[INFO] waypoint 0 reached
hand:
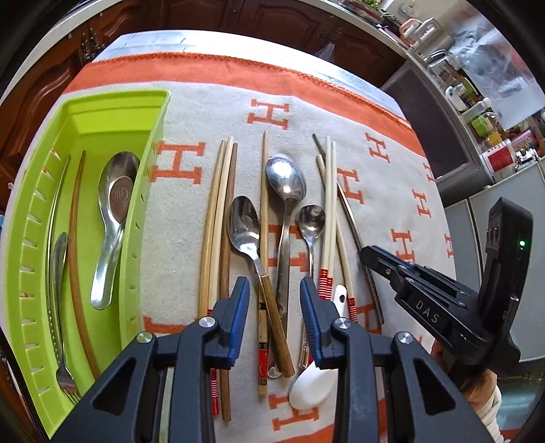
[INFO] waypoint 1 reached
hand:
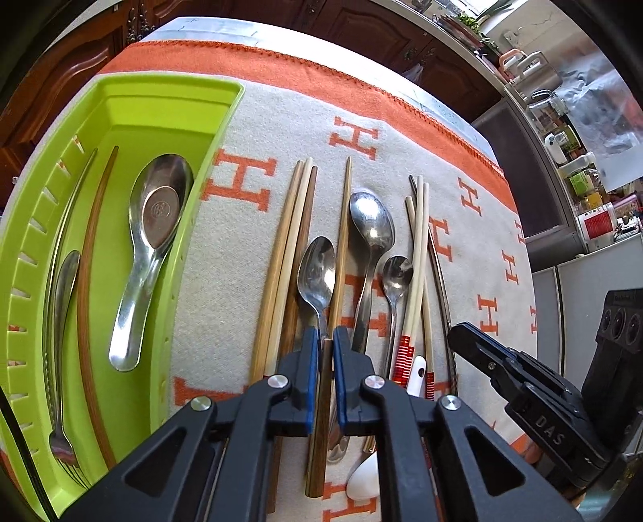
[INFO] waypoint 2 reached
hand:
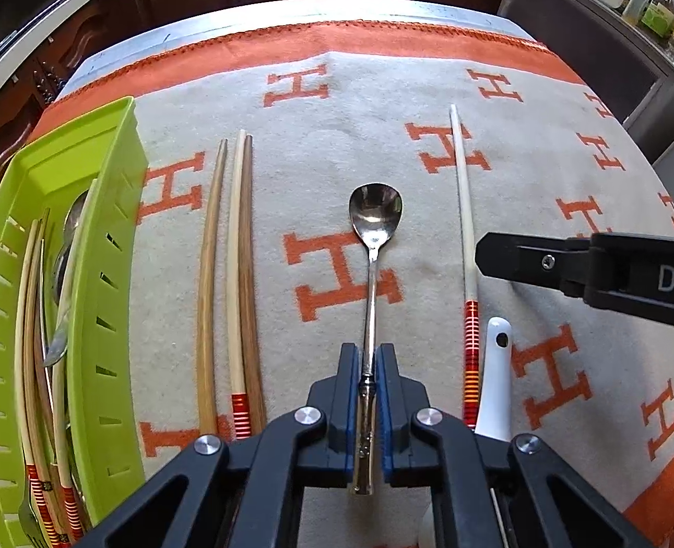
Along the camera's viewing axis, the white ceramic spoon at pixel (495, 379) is 12.3 centimetres out.
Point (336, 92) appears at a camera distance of 20.1 centimetres.
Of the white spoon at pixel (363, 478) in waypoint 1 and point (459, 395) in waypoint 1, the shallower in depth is the white spoon at pixel (363, 478) in waypoint 1.
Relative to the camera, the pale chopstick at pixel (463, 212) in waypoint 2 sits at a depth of 16.2 centimetres.
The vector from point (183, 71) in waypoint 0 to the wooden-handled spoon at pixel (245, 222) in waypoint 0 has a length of 21.7 centimetres.
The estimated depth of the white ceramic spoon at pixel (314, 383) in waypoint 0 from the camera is 13.1 centimetres.
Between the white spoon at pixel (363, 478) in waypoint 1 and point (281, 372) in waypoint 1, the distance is 11.2 centimetres.
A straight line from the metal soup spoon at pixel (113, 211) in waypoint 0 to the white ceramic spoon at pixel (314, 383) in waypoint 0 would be 20.4 centimetres long.
